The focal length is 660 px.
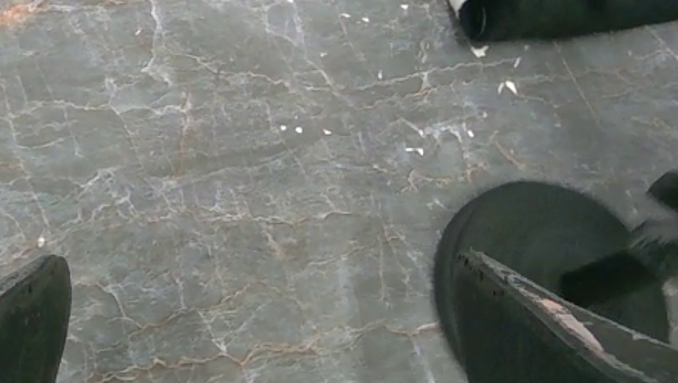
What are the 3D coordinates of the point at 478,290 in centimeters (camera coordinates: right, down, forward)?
(2.7, 2.0, 13.6)

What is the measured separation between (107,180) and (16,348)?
0.519ft

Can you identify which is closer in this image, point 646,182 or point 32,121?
point 32,121

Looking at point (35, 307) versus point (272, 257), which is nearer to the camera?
point (35, 307)

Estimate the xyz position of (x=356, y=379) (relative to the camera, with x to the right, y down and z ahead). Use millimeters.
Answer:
(6, 76, 269)

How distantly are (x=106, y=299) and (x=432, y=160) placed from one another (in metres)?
0.164

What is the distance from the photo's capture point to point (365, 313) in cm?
28.0

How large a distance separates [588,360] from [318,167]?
0.699 ft

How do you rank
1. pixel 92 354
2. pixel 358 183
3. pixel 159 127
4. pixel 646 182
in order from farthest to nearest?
pixel 646 182
pixel 358 183
pixel 159 127
pixel 92 354

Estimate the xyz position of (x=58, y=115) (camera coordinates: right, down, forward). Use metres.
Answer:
(-0.116, -0.032, 0.263)

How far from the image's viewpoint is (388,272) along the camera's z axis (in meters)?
0.291

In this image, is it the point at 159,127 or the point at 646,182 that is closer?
the point at 159,127

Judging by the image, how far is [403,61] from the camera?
0.338 m

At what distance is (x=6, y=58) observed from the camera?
26.4 cm

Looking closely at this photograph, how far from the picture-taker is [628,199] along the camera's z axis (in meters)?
0.357

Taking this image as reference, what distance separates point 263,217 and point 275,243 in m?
0.012

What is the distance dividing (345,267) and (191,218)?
0.226 feet

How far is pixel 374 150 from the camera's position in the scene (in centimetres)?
31.2

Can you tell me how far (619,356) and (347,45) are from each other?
0.257 metres

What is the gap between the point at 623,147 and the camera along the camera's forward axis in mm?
370

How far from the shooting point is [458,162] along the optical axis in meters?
0.327

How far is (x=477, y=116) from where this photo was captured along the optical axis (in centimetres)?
34.2

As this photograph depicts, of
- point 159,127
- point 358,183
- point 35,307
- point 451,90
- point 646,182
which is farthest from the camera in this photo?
point 646,182
